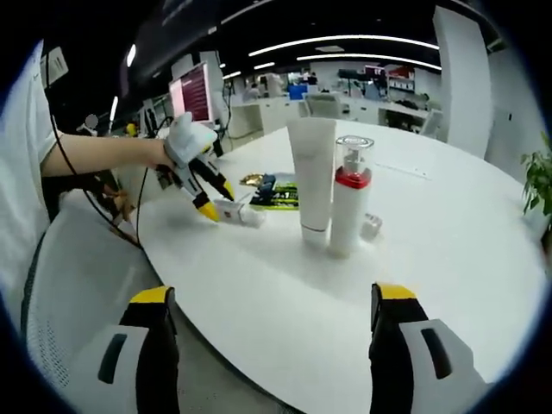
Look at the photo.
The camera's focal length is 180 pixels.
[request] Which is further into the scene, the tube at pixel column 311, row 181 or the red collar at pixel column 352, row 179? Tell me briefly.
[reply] The tube, by depth.
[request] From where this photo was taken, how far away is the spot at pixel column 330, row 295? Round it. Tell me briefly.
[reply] Estimated at 8 inches.
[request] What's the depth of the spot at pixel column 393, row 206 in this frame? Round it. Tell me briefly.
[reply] Looks like 13 inches.
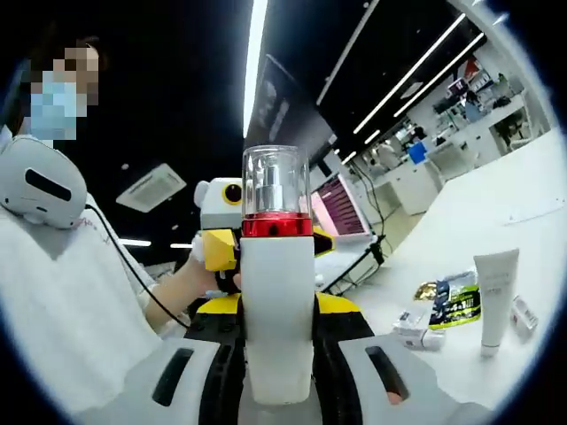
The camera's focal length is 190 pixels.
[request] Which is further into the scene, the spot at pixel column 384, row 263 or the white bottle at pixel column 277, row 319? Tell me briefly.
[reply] The spot at pixel column 384, row 263, by depth.
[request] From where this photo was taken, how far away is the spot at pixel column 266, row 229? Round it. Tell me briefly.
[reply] Estimated at 4 inches.
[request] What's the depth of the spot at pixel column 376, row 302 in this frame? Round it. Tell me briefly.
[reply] Looks like 17 inches.
